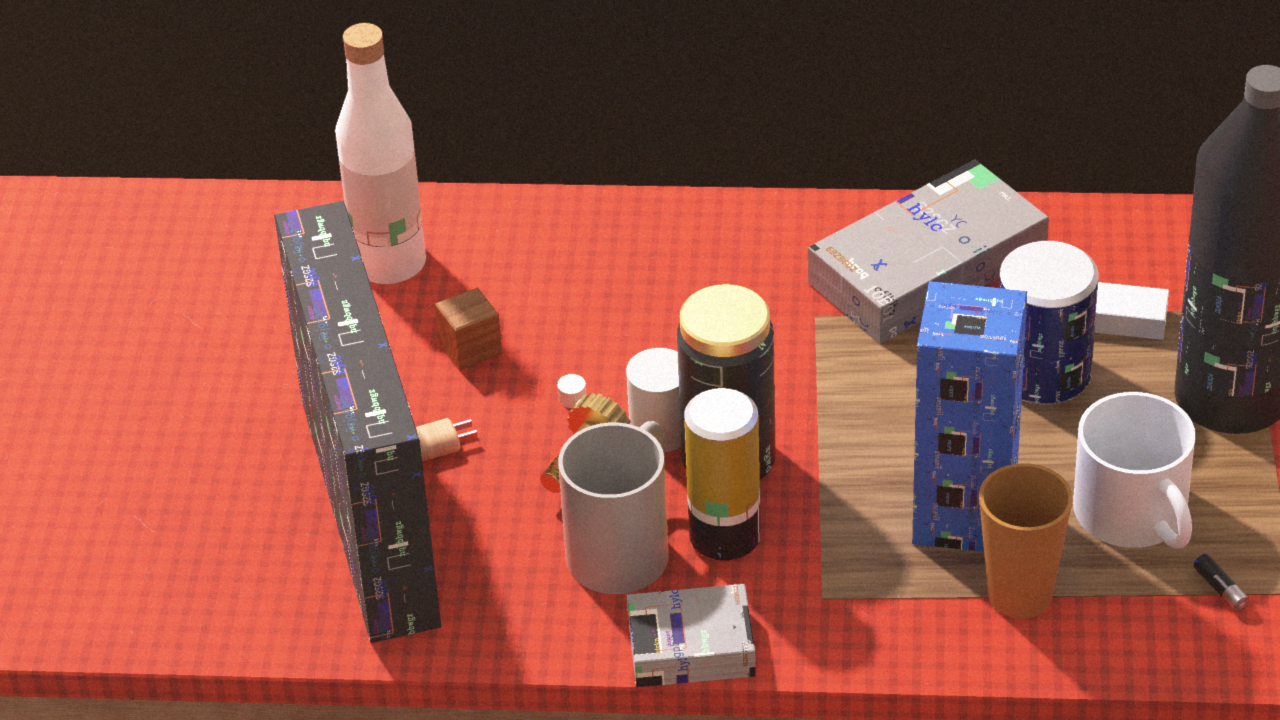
does the box at <359, 421> sit further than 2 meters away from the lens
Answer: yes
does the can at <723, 474> sit further than 1 meter away from the lens
Answer: yes
does the bottle at <378, 164> sit further than 3.4 meters away from the lens
Answer: no
does the point at <942, 363> sit further than 4 meters away from the lens
Answer: no
does the point at <569, 350> sit further than 5.8 meters away from the lens
Answer: no
does the point at <1101, 482> sit further than 2 meters away from the lens
Answer: yes
